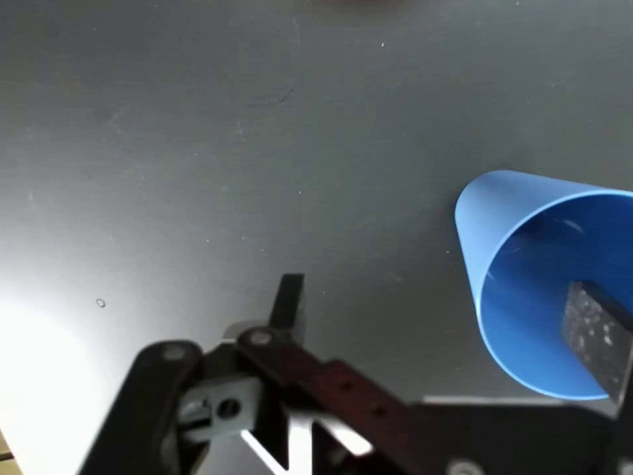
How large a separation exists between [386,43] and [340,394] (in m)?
0.268

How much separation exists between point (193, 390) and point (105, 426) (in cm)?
2.0

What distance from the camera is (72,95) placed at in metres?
0.339

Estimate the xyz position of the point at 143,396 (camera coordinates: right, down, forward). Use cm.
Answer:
(-3.3, 3.1, 9.5)

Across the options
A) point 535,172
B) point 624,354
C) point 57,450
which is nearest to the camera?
point 624,354

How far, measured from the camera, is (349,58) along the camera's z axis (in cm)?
31.1

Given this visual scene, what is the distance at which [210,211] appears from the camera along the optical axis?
35.1 cm

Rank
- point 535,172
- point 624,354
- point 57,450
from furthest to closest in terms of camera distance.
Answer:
point 57,450, point 535,172, point 624,354

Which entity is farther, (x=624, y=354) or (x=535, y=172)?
(x=535, y=172)

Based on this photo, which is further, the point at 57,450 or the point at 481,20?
the point at 57,450

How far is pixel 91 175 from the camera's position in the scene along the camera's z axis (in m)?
0.354

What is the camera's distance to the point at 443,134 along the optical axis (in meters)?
0.317

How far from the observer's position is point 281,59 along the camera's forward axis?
0.316m

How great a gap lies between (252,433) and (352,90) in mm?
249

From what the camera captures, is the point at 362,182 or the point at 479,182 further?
the point at 362,182

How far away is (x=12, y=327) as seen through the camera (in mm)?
398

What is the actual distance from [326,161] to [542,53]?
0.154 m

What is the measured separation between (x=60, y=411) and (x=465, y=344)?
33.7 centimetres

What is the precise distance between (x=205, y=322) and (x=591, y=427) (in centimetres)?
32.2

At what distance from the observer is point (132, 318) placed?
1.258 ft

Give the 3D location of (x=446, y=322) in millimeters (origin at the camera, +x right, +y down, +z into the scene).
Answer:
(97, 63, 355)

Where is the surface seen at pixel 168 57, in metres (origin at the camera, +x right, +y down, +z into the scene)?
(-0.097, -0.118, 0.325)

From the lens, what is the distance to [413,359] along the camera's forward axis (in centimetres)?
36.7
